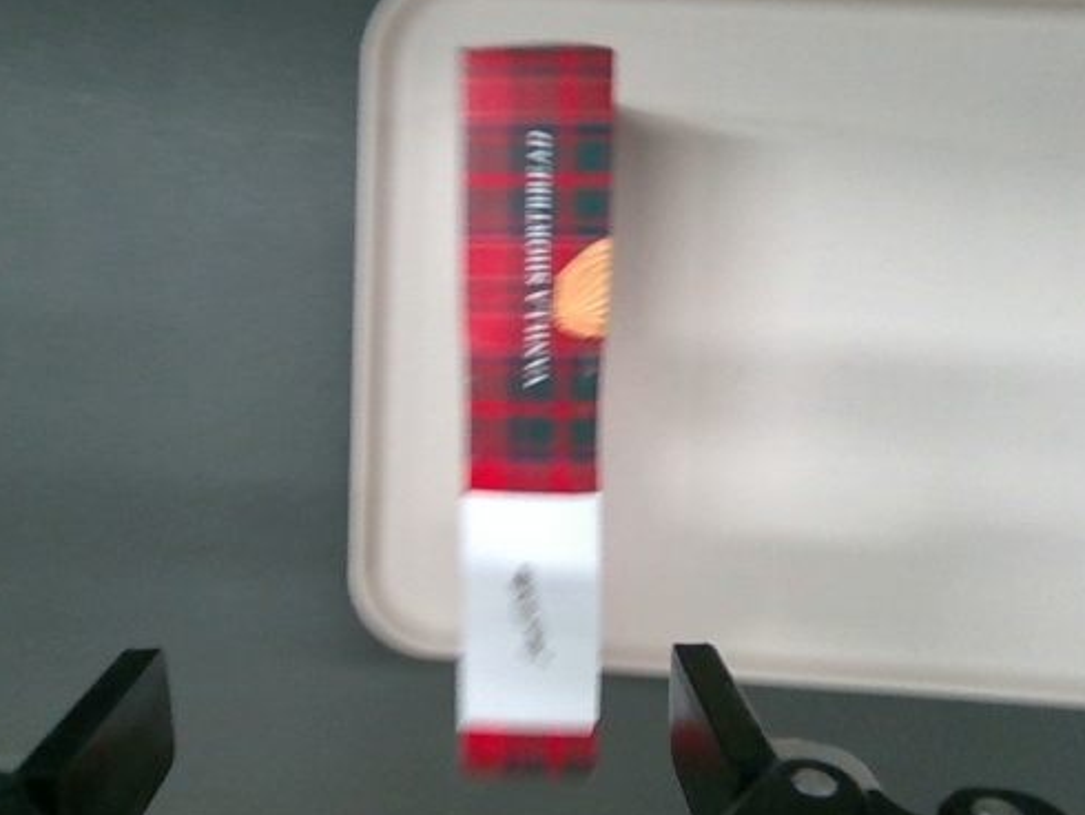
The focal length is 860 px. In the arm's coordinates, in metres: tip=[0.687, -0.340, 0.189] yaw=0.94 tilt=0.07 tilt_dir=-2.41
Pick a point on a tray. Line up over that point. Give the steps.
Tray: at (915, 280)
Going straight down, the gripper lands at: (454, 514)
Gap right in the picture ≈ 0.167 m
Gap up in the picture ≈ 0.061 m
Picture right, in the arm's axes = (cos(yaw), sin(yaw)) = (cos(0.94), sin(0.94)) = (0.590, 0.808)
Picture up, in the arm's axes = (-sin(yaw), cos(yaw)) = (-0.808, 0.590)
Move = gap right · picture right + gap up · picture up = 0.167 · (0.590, 0.808) + 0.061 · (-0.808, 0.590) = (0.049, 0.171) m
Goal = tip + move = (0.687, -0.340) + (0.049, 0.171) = (0.736, -0.169) m
Distance to move = √(0.049² + 0.171²) = 0.178 m
Lined up to begin with (within 0.02 m)? 0.178 ≥ 0.02, so no
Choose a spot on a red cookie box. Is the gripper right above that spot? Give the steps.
Red cookie box: at (536, 368)
Going straight down, the gripper lands at: (454, 514)
Gap right in the picture ≈ 0.024 m
Gap up in the picture ≈ 0.042 m
Picture right, in the arm's axes = (cos(yaw), sin(yaw)) = (cos(0.94), sin(0.94)) = (0.590, 0.808)
Picture up, in the arm's axes = (-sin(yaw), cos(yaw)) = (-0.808, 0.590)
Move = gap right · picture right + gap up · picture up = 0.024 · (0.590, 0.808) + 0.042 · (-0.808, 0.590) = (-0.020, 0.044) m
Goal = tip + move = (0.687, -0.340) + (-0.020, 0.044) = (0.667, -0.296) m
Distance to move = √((-0.020)² + 0.044²) = 0.048 m
Lined up (within 0.02 m)? 0.048 ≥ 0.02, so no
